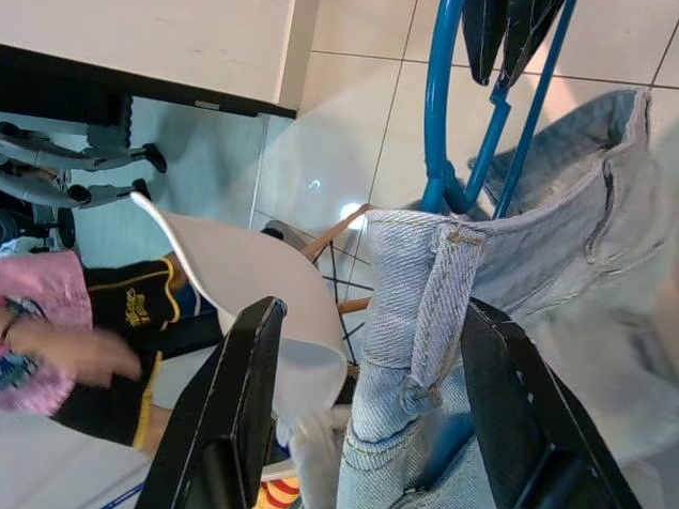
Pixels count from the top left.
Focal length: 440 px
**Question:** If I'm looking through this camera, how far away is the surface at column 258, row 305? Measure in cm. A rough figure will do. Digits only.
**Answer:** 10

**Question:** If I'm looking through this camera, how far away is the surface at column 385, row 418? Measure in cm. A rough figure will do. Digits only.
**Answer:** 11

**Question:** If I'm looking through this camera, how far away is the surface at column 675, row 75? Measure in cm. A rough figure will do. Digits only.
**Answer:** 72

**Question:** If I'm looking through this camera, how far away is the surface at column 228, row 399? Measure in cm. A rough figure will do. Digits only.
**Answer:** 8

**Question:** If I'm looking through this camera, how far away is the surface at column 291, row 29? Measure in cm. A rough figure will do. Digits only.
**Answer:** 114

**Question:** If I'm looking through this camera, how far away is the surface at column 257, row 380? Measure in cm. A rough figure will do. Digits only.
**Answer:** 8

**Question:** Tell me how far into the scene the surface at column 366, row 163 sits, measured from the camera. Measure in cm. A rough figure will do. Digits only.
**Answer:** 111

